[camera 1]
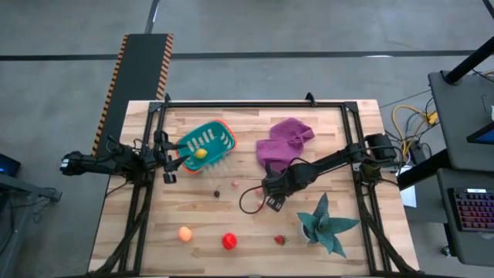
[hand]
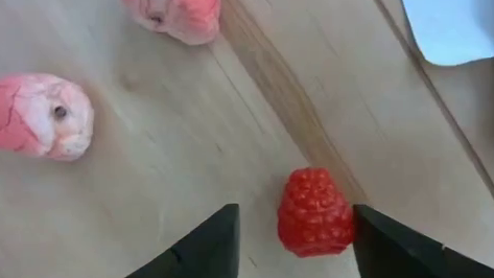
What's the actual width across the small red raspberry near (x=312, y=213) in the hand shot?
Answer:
approx. 2.2 centimeters
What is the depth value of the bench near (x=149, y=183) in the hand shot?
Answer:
approx. 11.5 centimeters
